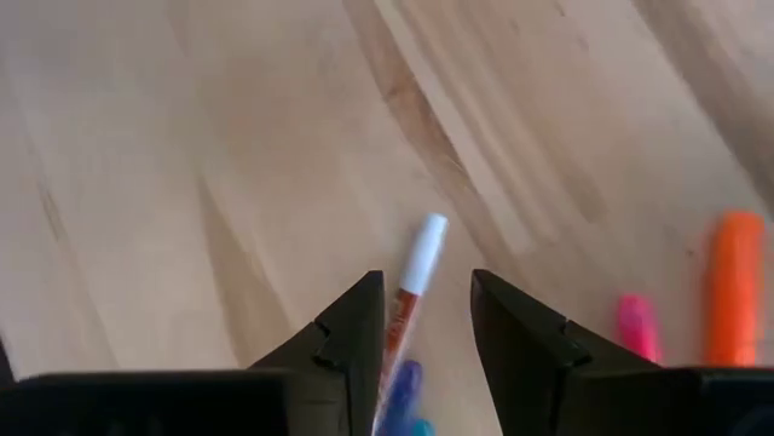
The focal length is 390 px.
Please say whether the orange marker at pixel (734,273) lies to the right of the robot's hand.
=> Yes.
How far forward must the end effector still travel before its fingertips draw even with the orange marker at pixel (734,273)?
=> 24 mm in the pointing direction.
